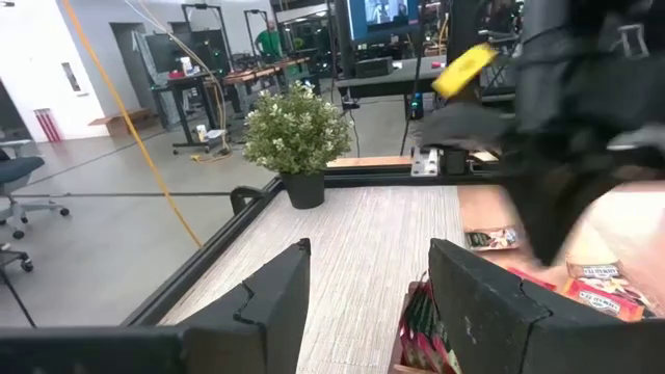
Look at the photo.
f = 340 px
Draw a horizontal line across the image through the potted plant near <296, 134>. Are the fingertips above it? no
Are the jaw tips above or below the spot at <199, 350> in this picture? above
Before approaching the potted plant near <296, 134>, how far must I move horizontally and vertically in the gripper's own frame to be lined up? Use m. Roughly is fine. left: 0.07, then down: 0.04
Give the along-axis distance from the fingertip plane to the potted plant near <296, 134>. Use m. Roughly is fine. 0.43
